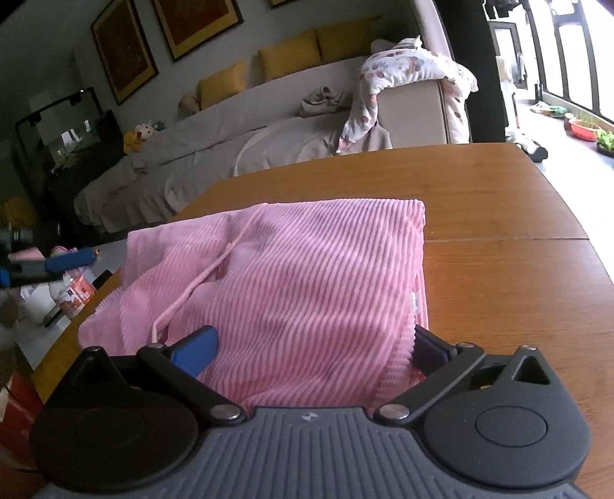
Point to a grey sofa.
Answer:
(215,146)

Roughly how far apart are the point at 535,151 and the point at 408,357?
1931 mm

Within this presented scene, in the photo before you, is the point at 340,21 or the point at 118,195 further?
the point at 118,195

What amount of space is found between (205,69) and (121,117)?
1.182 metres

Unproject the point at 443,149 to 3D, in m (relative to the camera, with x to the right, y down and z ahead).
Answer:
(0.202, -0.171, 0.378)

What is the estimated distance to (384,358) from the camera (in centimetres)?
10.5

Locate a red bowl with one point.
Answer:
(583, 128)

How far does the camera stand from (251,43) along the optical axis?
1467 mm

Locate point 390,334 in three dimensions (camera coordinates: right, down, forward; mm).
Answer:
(32, 29, 108)

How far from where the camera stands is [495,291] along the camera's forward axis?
0.162 meters

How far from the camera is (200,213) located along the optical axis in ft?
1.483

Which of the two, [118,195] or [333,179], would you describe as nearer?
[333,179]

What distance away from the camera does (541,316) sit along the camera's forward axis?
13.3cm

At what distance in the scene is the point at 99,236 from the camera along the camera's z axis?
189.3 cm

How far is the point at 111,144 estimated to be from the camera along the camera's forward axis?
215.7 cm

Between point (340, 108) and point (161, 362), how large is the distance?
4.719 feet

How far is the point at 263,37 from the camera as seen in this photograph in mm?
1419

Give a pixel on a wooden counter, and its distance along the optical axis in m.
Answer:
(499,200), 0.238 m

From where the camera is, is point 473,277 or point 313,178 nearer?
point 473,277

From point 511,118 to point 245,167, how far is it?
156.2 cm

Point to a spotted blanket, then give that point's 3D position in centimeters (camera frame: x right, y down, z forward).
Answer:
(415,65), at (31.9, -59.9, 67.9)
